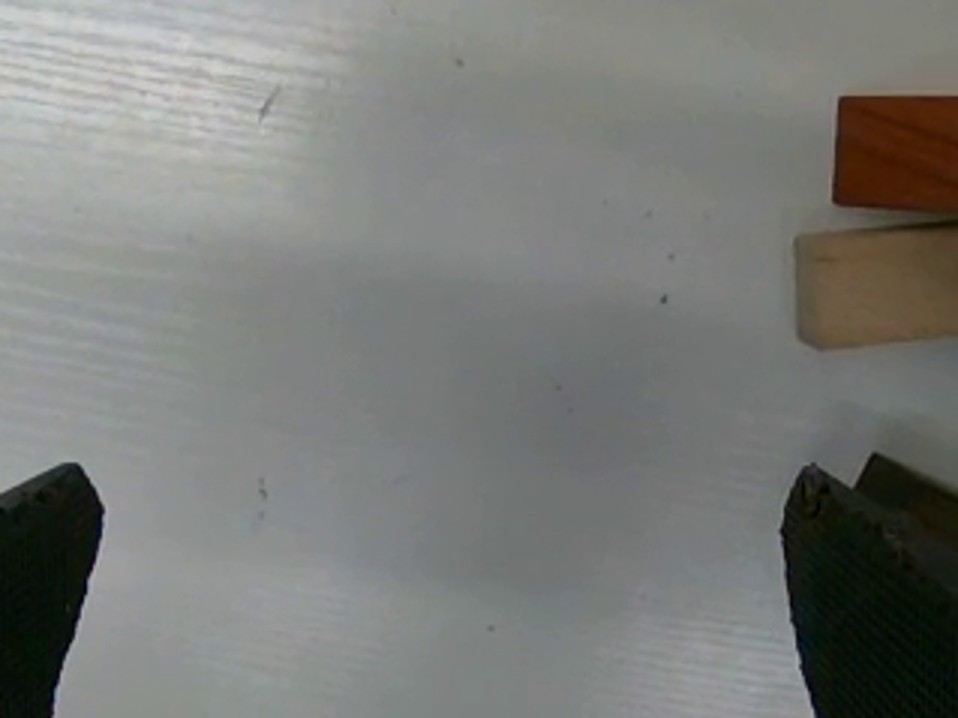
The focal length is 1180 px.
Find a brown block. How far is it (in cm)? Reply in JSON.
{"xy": [911, 154], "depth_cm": 30.8}
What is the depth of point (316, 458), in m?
0.320
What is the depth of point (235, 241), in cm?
30.7
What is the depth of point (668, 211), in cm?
31.8
